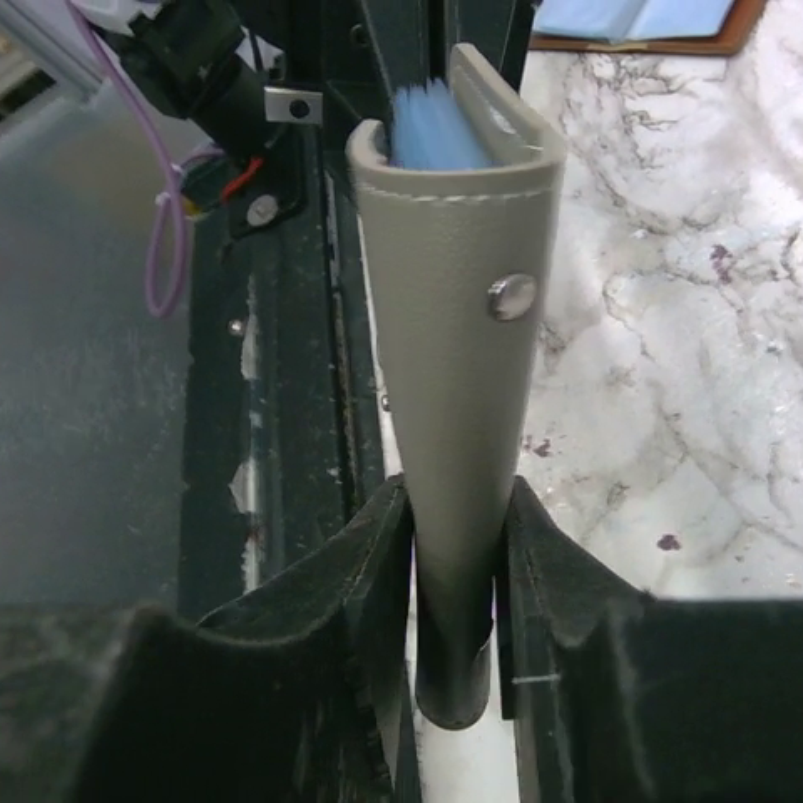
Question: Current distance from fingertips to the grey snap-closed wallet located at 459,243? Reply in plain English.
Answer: The distance from the fingertips to the grey snap-closed wallet located at 459,243 is 85 millimetres.

